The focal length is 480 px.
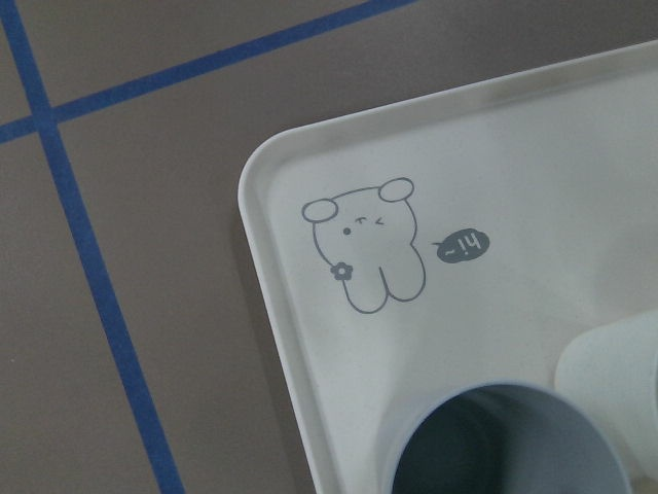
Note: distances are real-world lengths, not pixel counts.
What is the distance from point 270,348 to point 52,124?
16.1 centimetres

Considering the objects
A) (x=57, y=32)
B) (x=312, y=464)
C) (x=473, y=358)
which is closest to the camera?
(x=312, y=464)

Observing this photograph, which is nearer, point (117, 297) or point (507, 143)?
point (117, 297)

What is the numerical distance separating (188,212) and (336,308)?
8.8 centimetres

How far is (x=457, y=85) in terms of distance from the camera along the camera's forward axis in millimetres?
266

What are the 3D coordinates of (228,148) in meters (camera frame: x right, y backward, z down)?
(-0.053, -0.249, -0.053)

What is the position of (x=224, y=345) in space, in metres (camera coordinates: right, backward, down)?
(-0.050, -0.228, 0.046)

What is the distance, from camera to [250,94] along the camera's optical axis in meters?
0.256

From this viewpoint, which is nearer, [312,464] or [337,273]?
[312,464]

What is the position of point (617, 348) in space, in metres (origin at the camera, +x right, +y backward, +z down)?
(0.120, -0.200, 0.041)

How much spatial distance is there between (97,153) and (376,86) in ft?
0.496

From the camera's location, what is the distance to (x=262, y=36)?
0.868ft

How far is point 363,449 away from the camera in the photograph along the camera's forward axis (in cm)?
22.0

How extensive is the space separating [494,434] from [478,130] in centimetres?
15.5

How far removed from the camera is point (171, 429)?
219mm

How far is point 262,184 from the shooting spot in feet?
0.795

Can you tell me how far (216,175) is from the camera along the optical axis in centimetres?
24.6

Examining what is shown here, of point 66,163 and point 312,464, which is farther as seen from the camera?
point 66,163

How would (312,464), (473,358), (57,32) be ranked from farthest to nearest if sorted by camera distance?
1. (57,32)
2. (473,358)
3. (312,464)

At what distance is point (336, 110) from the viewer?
258 mm

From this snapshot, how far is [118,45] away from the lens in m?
0.258

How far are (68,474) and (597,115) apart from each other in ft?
1.059

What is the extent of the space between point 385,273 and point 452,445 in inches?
3.39
